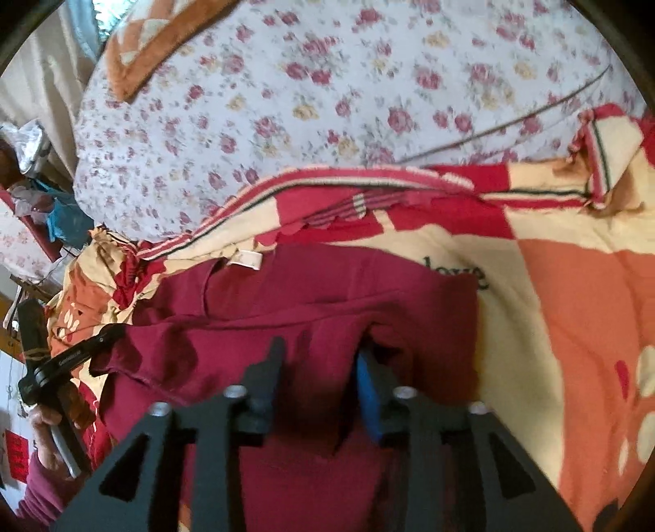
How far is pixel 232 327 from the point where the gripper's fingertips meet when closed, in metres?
0.101

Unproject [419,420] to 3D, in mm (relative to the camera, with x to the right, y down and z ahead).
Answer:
(32, 43, 64)

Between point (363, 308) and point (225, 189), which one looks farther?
point (225, 189)

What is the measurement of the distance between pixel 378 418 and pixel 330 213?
0.757 ft

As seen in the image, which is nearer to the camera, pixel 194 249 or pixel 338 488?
pixel 338 488

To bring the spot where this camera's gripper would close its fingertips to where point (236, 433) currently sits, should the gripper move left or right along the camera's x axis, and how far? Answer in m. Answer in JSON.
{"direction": "left", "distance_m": 0.026}

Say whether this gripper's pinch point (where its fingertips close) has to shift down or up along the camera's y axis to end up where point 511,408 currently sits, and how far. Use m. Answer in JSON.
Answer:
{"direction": "down", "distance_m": 0.038}

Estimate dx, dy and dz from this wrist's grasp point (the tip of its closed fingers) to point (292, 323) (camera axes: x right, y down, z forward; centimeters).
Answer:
(-1.7, -0.7, 3.9)

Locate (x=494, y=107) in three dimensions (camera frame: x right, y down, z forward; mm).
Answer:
(179, -173, 157)

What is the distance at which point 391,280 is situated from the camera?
176 mm

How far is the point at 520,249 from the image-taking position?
155mm

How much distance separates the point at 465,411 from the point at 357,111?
10.53 inches

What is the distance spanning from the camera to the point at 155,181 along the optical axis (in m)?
0.376

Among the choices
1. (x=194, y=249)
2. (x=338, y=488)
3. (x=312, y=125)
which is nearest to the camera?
(x=338, y=488)

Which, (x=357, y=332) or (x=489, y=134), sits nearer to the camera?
(x=357, y=332)

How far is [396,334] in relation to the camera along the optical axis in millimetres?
113

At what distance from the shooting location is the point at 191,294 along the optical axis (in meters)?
0.287

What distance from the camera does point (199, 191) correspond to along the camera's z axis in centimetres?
34.2

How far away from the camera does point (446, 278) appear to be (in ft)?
0.474

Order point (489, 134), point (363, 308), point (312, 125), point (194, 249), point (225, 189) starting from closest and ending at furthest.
point (363, 308), point (489, 134), point (312, 125), point (225, 189), point (194, 249)

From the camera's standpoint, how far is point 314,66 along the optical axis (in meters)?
0.203

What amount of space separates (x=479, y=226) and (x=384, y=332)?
0.154m

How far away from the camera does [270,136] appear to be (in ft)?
0.863

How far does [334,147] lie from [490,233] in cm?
18.2

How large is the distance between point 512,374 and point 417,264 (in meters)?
0.105

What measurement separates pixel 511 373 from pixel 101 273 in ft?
2.430

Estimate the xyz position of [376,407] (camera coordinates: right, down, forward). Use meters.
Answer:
(0.020, 0.042, 0.073)
